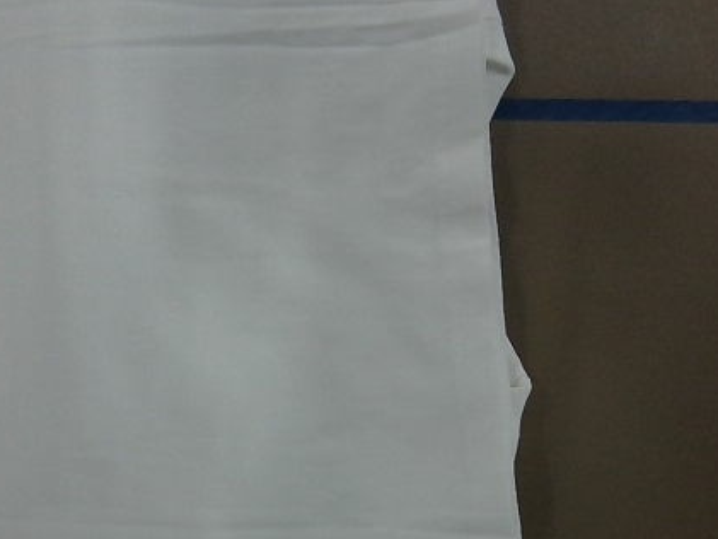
The distance between the camera and the surface at (505, 362) comes out to 350 millimetres.
The distance between the camera and the surface at (203, 430) comes out to 375 millimetres.
The distance between the camera and the surface at (398, 480) comes out to 353 millimetres.
The distance between the camera and the surface at (374, 99) comes out to 372 millimetres.
